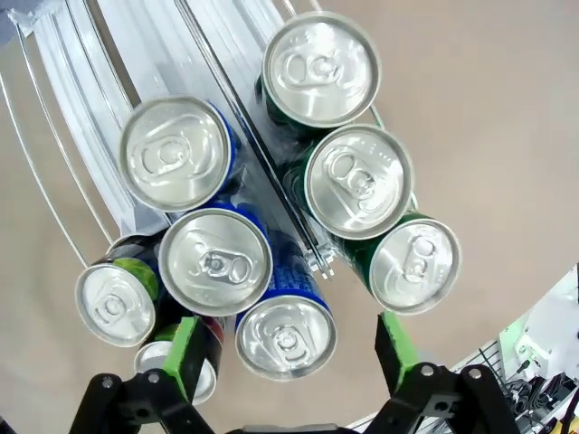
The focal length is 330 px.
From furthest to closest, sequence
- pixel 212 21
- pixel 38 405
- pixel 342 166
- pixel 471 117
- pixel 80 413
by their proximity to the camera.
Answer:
1. pixel 38 405
2. pixel 471 117
3. pixel 212 21
4. pixel 342 166
5. pixel 80 413

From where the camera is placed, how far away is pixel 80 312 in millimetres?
159

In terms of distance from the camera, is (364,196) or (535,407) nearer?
(364,196)

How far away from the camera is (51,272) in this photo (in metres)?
0.278

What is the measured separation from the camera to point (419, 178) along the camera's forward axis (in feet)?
0.964

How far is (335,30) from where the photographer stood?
0.128 m

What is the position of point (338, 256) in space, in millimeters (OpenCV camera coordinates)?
(45, 34, 301)

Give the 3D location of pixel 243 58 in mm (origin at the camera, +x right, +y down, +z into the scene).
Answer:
(-40, -135, 249)

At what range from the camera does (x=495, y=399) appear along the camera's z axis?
73mm

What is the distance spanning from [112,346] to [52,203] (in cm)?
16.5

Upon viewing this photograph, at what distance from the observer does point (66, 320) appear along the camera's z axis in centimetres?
29.0

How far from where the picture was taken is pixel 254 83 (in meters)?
0.254

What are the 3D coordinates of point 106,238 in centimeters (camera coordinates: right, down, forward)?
(-17.6, 1.8, 27.7)

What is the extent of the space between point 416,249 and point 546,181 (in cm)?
30.5

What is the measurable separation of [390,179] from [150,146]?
10.9cm

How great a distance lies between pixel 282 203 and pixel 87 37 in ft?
0.805

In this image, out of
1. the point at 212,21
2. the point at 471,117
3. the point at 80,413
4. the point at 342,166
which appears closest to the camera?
the point at 80,413

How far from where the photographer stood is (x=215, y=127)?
132 mm

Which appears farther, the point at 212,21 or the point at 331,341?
the point at 212,21

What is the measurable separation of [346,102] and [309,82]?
0.061ft

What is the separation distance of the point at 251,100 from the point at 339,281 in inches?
7.25

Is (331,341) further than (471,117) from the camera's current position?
No

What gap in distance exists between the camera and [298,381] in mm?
330
